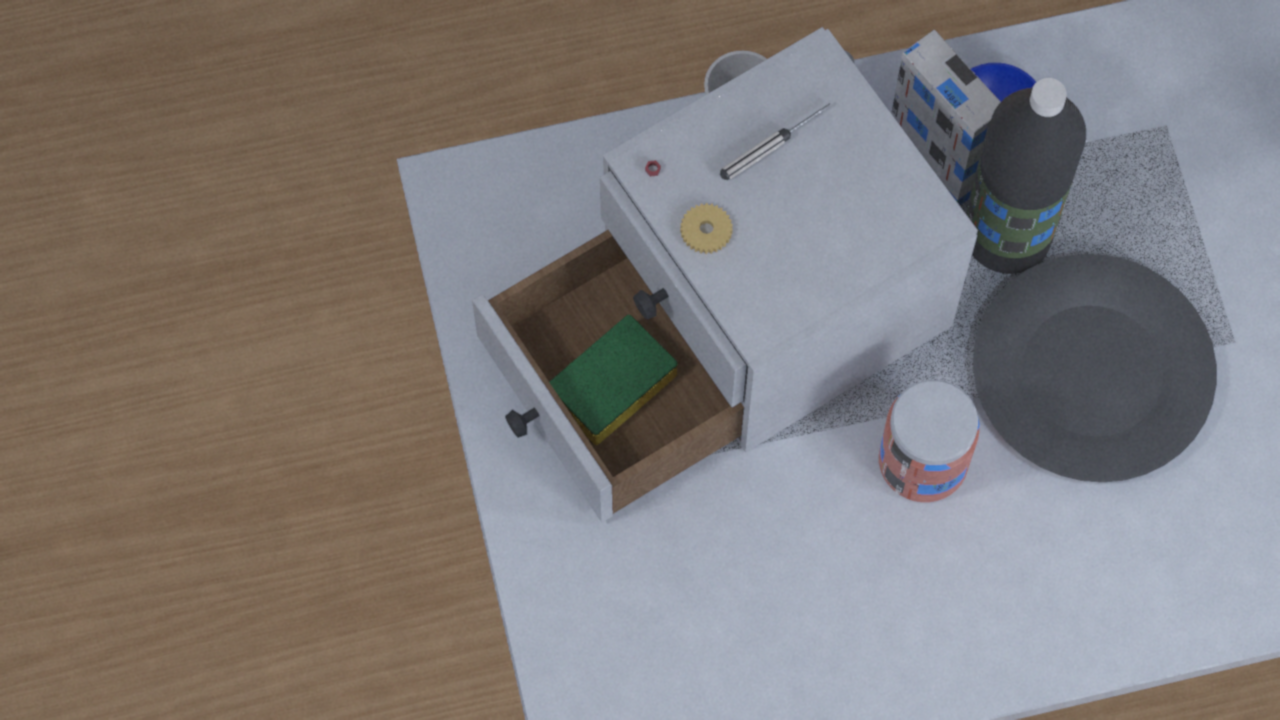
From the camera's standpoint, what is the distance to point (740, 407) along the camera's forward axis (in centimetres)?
270.2

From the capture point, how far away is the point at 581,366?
2761 millimetres

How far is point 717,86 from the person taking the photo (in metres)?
2.85

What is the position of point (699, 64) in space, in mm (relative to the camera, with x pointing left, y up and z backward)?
(-77, 382, -3780)

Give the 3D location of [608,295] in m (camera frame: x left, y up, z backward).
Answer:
(0.030, 0.062, -2.824)

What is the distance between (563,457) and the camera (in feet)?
8.98

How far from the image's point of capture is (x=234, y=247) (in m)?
3.69

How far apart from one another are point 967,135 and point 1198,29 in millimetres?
359

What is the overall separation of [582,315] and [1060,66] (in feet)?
1.80

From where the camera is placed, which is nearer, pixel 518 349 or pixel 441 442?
pixel 518 349

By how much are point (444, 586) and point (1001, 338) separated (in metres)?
0.98

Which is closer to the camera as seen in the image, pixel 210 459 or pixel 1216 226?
pixel 1216 226

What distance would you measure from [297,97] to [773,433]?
3.961ft

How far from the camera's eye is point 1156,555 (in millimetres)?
2743

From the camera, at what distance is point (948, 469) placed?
2.67m

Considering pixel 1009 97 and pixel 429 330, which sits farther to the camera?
pixel 429 330

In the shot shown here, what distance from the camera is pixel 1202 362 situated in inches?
110.10
